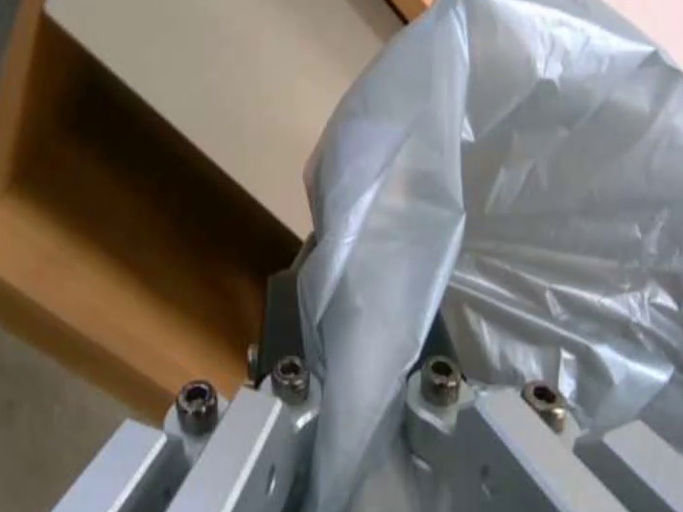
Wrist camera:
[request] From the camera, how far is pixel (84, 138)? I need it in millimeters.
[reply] about 547 mm
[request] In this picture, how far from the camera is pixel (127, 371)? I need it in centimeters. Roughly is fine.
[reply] about 47 cm
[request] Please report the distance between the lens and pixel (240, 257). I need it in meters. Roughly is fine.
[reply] about 0.67 m
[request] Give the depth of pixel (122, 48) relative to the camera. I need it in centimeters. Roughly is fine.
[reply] about 30 cm
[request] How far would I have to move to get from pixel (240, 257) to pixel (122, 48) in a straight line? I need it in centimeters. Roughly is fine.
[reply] about 39 cm
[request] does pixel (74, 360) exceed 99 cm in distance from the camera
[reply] no
